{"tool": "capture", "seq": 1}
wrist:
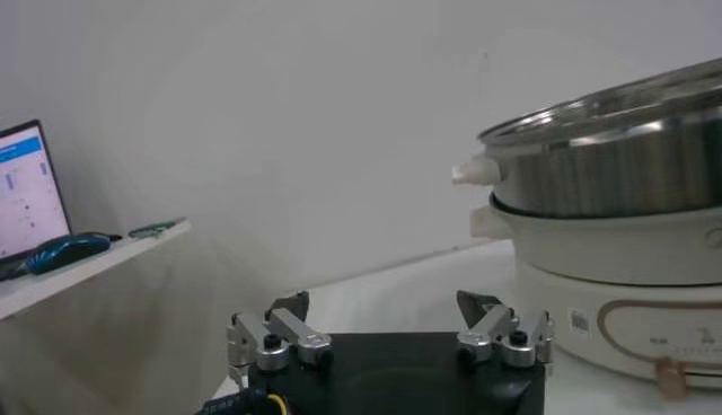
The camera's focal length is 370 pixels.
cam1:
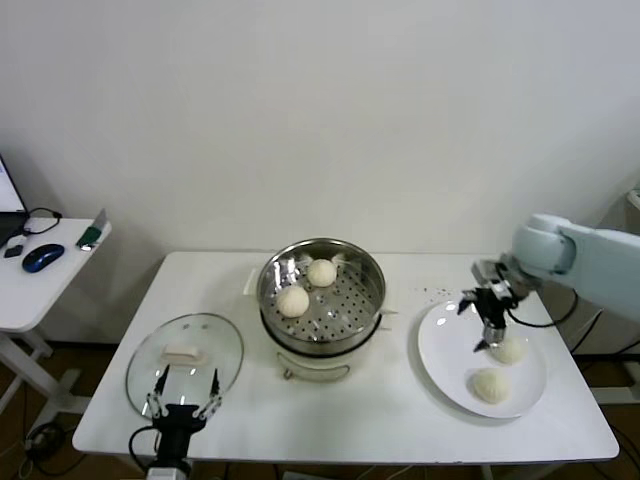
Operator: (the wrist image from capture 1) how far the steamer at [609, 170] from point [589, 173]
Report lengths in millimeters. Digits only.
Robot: 13
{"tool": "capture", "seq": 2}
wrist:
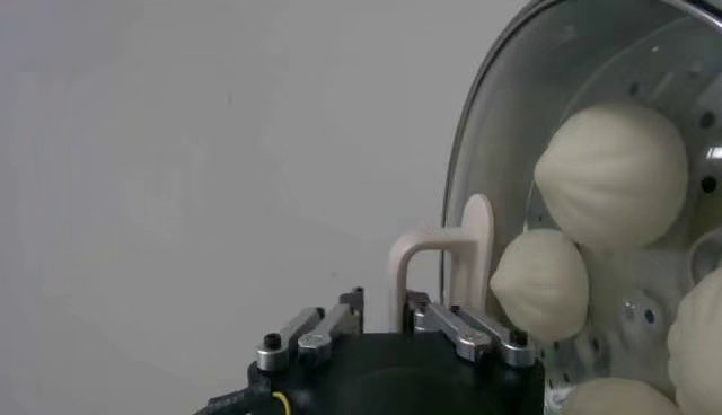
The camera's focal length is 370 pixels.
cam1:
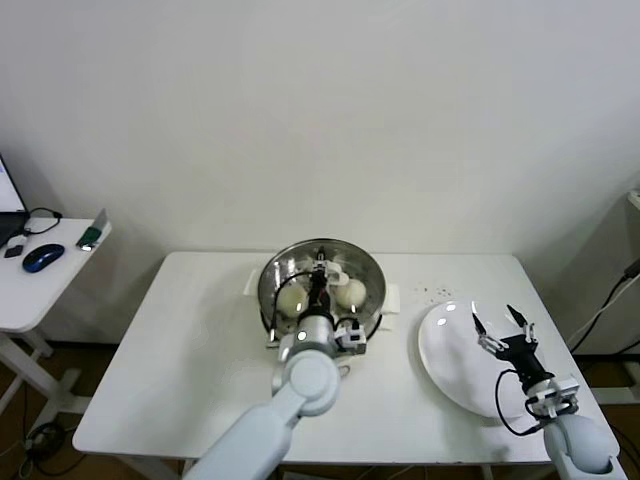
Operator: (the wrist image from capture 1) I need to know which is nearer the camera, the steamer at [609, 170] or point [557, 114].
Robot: steamer at [609, 170]
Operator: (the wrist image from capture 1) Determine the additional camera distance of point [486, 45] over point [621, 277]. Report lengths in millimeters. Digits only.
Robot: 355
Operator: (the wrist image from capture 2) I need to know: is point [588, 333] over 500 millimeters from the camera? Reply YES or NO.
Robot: NO
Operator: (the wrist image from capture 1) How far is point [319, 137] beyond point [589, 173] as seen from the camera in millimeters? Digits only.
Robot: 439
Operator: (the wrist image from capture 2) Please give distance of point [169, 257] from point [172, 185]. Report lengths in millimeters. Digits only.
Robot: 97
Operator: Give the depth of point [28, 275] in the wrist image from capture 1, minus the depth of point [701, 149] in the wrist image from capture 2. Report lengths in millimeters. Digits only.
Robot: 361
